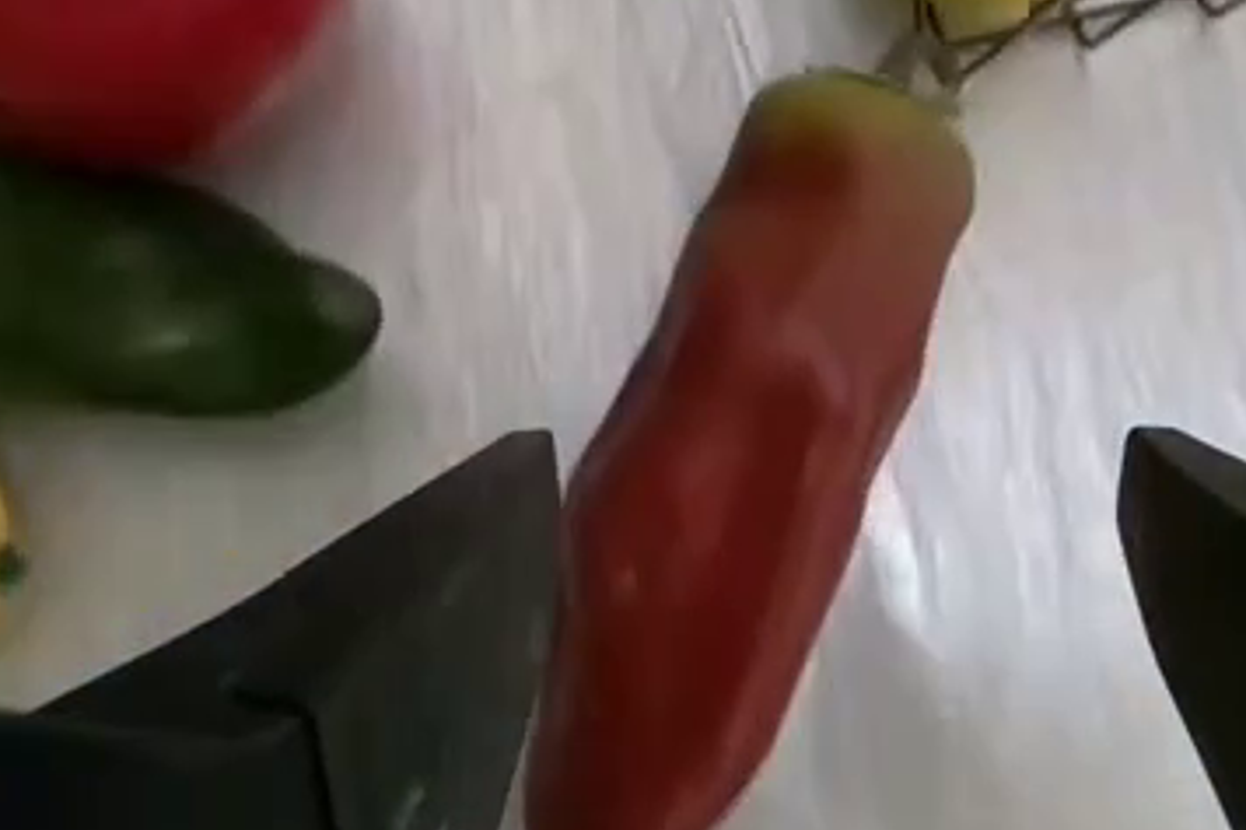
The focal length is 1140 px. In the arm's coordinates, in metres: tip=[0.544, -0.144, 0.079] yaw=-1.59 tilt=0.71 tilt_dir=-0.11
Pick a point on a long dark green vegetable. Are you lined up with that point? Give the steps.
Long dark green vegetable: at (64, 285)
Where the gripper would land if lowered vertically: (794, 544)
Gap right in the image ~ -0.100 m
Gap up in the image ~ 0.033 m
Image right, in the arm's axes = (cos(yaw), sin(yaw)) = (cos(-1.59), sin(-1.59)) = (-0.019, -1.000)
Image up, in the arm's axes = (-sin(yaw), cos(yaw)) = (1.000, -0.019)
Move = gap right * image right + gap up * image up = -0.100 * (-0.019, -1.000) + 0.033 * (1.000, -0.019) = (0.035, 0.099) m
Target = tip + move = (0.544, -0.144) + (0.035, 0.099) = (0.579, -0.045) m
Length of the move = sqrt(0.035**2 + 0.099**2) = 0.105 m
Lined up (within 0.02 m)? 0.105 >= 0.02, so no
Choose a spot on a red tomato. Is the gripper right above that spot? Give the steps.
Red tomato: at (96, 54)
Where the gripper would land if lowered vertically: (794, 544)
Gap right in the image ~ -0.090 m
Gap up in the image ~ 0.057 m
Image right, in the arm's axes = (cos(yaw), sin(yaw)) = (cos(-1.59), sin(-1.59)) = (-0.019, -1.000)
Image up, in the arm's axes = (-sin(yaw), cos(yaw)) = (1.000, -0.019)
Move = gap right * image right + gap up * image up = -0.090 * (-0.019, -1.000) + 0.057 * (1.000, -0.019) = (0.059, 0.089) m
Target = tip + move = (0.544, -0.144) + (0.059, 0.089) = (0.603, -0.055) m
Length of the move = sqrt(0.059**2 + 0.089**2) = 0.107 m
Lined up (within 0.02 m)? 0.107 >= 0.02, so no
